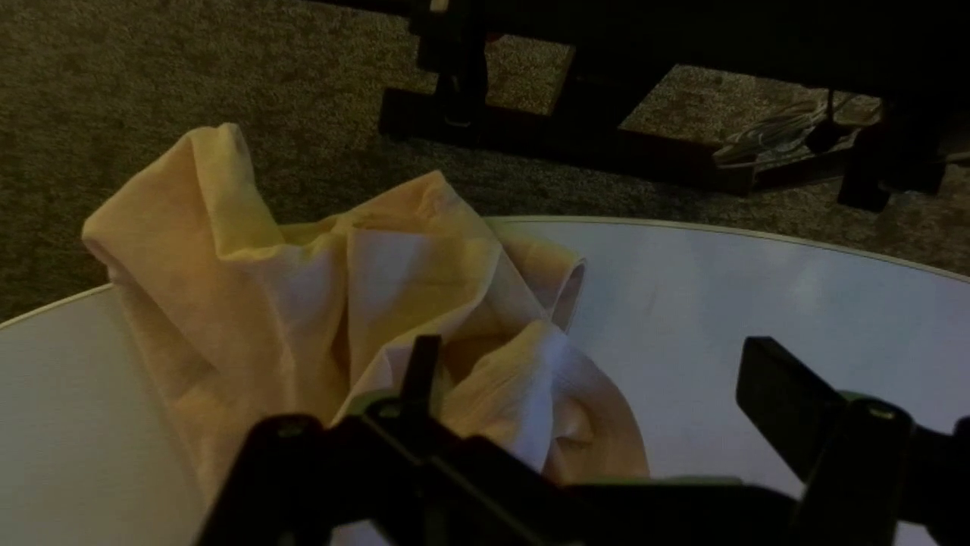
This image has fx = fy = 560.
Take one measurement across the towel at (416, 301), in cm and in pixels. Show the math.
Real size ≈ 21.1 cm
Edge pixels: (126, 318), (578, 293)
Size in pixels = √((578 − 126)² + (318 − 293)²) = 453 px
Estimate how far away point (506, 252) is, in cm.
23.7
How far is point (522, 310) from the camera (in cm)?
22.7
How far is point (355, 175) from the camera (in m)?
0.989
